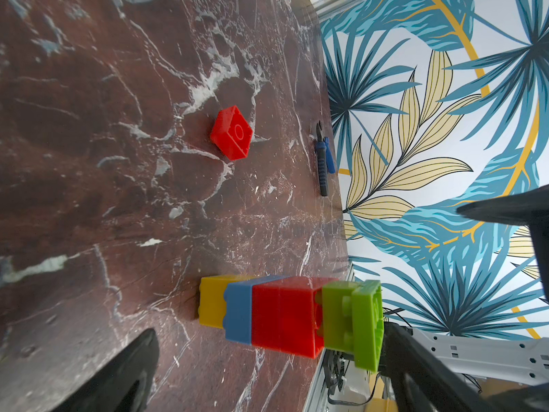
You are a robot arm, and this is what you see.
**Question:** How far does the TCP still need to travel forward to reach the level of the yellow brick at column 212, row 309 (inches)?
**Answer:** 2 in

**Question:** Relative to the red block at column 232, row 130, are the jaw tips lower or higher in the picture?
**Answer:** lower

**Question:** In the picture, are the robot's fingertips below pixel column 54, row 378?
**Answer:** no

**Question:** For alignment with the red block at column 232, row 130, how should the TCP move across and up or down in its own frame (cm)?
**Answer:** left 4 cm, up 5 cm

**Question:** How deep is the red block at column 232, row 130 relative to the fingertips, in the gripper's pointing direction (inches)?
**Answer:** 6 in

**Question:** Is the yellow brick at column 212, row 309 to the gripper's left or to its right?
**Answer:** left

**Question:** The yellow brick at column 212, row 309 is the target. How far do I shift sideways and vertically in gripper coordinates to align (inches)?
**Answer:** left 2 in, down 2 in

